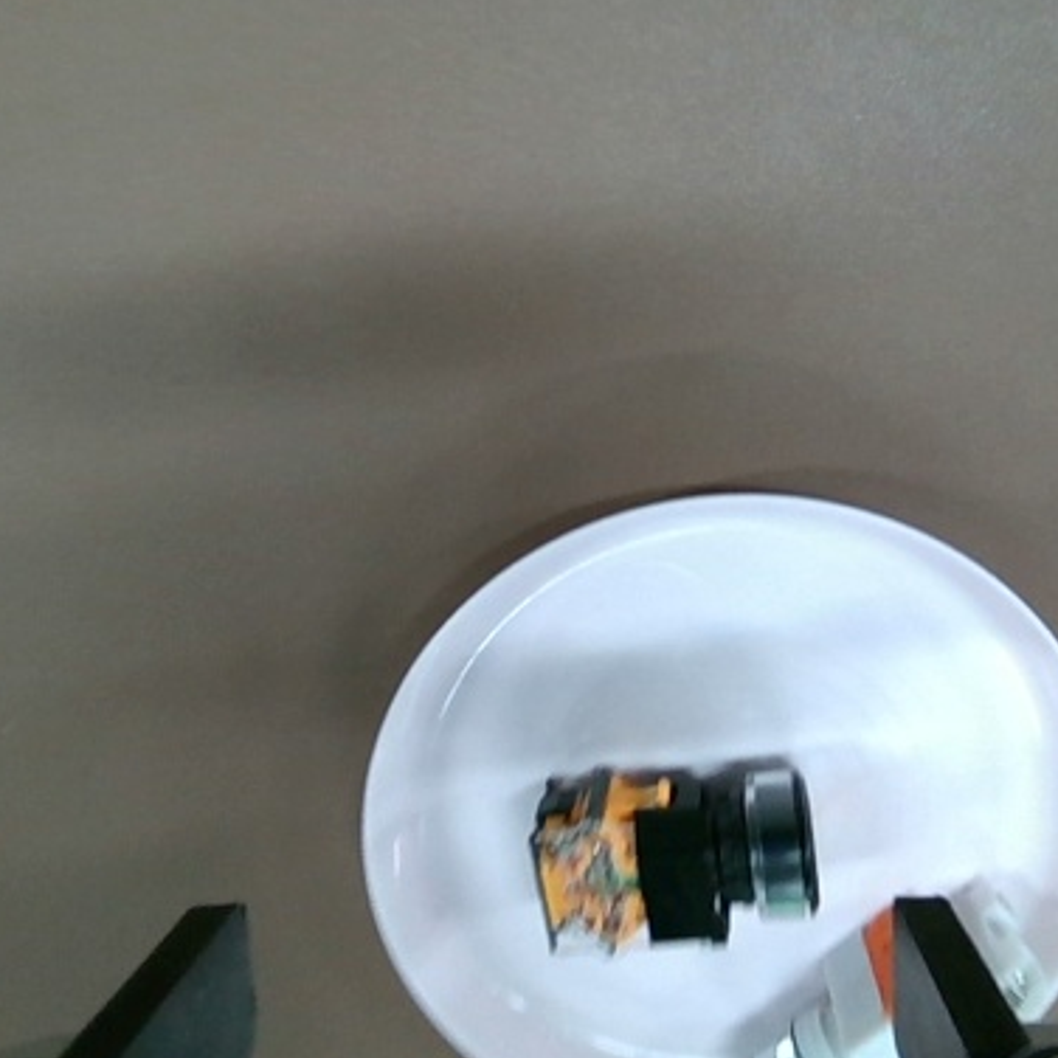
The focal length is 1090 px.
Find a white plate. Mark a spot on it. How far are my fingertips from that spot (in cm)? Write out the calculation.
Where the fingertips would meet: pixel (570, 918), depth ≈ 16.4 cm
White plate: pixel (687, 631), depth ≈ 26.8 cm
Ahead = object depth - fingertip depth = 26.8 - 16.4 = 10.4 cm
Right of the fingertips ≈ 2.2 cm
Down from the fingertips ≈ -3.3 cm
Distance = √(ahead² + right² + down²) = √(10.4² + 2.2² + (-3.3)²) = 11.1 cm
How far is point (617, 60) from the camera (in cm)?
23.4
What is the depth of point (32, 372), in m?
0.255
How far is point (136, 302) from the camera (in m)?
0.250
